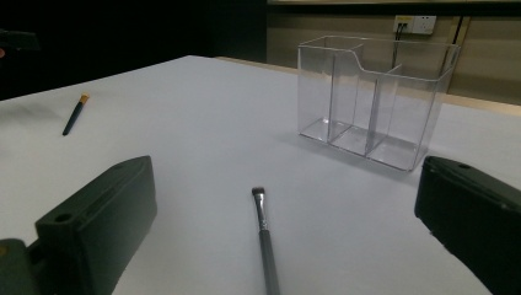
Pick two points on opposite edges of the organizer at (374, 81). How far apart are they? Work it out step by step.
Real size ~ 11.7 cm
Opposite edges: (371, 159), (379, 40)
Apparent size = sqrt((379 - 371)**2 + (159 - 40)**2) = 119 px
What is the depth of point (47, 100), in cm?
47.7
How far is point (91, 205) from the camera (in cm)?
6.0
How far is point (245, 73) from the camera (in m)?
0.55
